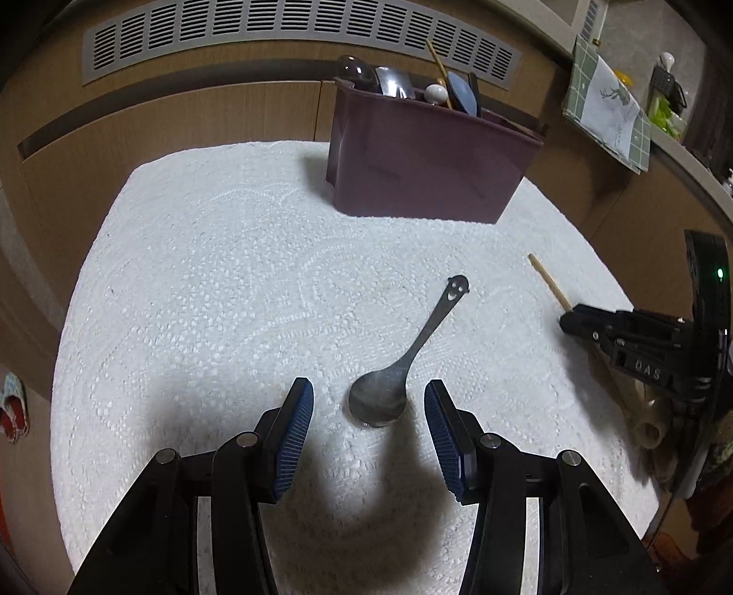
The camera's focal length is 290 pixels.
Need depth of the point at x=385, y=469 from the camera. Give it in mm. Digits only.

114

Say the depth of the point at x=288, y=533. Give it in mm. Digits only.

86

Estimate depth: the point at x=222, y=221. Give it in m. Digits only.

0.198

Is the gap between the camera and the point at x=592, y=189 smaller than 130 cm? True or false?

true

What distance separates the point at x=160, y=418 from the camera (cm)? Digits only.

10.3

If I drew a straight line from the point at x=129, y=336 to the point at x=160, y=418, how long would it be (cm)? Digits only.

5.6

